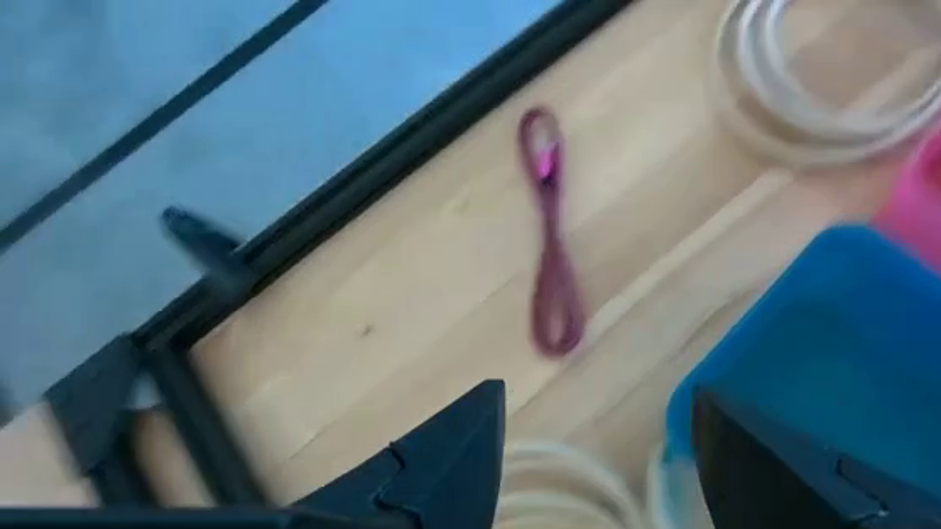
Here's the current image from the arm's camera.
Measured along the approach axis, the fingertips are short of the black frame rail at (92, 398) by 180 mm.
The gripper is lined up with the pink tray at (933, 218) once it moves 199 mm to the right and 2 mm up.
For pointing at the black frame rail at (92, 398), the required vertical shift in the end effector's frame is down.
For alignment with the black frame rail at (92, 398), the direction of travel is left.
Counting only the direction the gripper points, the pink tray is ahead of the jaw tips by 197 mm.
